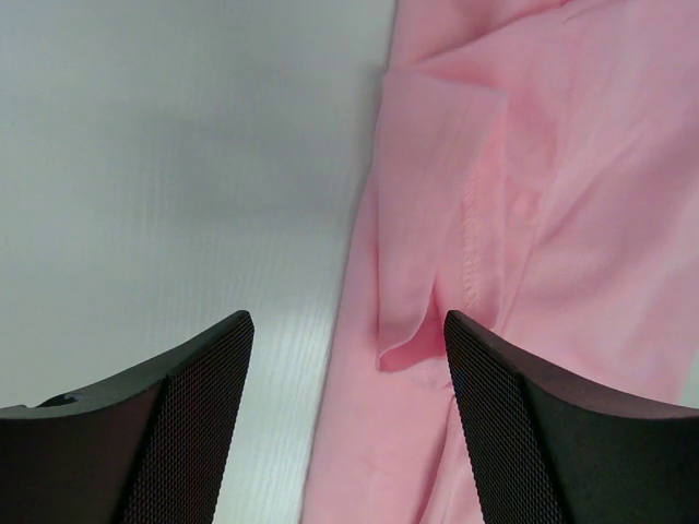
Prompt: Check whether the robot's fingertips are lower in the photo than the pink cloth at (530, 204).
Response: yes

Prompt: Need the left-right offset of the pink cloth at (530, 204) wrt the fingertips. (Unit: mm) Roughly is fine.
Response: 84 mm right

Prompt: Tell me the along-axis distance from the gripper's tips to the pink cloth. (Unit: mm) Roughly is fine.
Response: around 67 mm

